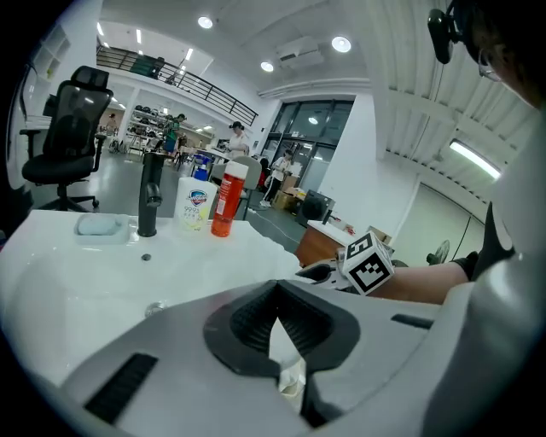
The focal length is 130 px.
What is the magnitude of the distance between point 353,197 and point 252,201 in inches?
105.29

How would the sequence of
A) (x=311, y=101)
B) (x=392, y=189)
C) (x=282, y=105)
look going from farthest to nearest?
(x=282, y=105), (x=311, y=101), (x=392, y=189)

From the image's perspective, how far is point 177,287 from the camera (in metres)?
0.176

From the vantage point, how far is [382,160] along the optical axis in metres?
2.601

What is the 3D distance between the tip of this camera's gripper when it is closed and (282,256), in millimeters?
295

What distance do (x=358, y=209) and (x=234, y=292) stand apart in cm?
367.9

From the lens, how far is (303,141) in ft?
14.477

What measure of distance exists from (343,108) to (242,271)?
19.001 feet

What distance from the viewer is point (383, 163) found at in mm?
2591

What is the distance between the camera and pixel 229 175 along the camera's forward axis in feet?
1.024

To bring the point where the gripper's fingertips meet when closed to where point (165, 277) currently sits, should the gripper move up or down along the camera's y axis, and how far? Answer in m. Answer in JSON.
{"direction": "down", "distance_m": 0.058}

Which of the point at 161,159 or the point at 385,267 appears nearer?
the point at 385,267

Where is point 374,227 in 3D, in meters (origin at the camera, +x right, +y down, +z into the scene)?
(2.482, 0.268, 2.743)

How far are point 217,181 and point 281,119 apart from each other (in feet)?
19.584

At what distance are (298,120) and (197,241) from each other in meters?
6.218

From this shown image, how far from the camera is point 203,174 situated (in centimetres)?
27.0

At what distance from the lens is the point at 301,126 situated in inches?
181.84

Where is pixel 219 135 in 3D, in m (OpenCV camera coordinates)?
(-2.604, -3.894, 5.298)

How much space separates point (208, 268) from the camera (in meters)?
0.247

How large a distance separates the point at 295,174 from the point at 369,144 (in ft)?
8.559

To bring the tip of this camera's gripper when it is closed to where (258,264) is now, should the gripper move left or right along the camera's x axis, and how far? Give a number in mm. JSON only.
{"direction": "left", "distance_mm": 50}

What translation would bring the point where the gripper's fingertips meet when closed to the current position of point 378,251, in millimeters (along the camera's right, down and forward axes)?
(149, -1, 50)

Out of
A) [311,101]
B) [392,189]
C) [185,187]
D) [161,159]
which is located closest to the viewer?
[161,159]

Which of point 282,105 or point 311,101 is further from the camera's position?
point 282,105

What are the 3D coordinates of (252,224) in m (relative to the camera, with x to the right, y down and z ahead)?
(-0.310, 0.119, 1.855)

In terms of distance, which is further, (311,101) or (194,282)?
(311,101)

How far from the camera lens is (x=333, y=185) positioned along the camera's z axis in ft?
11.255
